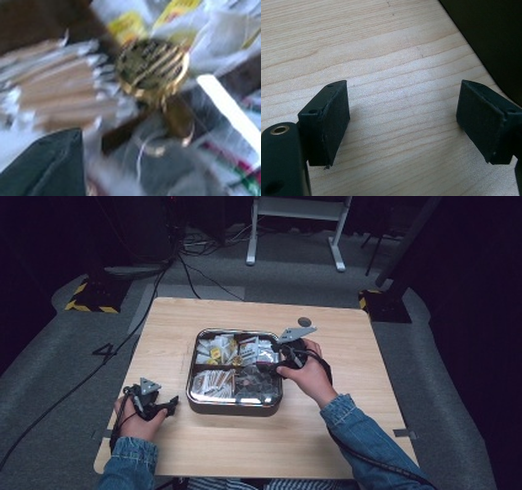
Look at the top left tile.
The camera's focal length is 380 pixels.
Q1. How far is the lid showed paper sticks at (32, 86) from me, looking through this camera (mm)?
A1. Close to 234 millimeters.

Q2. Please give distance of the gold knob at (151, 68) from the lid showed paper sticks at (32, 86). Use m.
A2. Somewhere around 0.093 meters.

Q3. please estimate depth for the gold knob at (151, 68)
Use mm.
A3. The camera is 168 millimeters from the gold knob at (151, 68).

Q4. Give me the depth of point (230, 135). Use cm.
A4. Approximately 18.8 centimeters.

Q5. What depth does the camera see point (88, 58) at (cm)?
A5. Approximately 24.4 centimeters.

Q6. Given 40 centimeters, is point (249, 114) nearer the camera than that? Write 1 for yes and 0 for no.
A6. 1

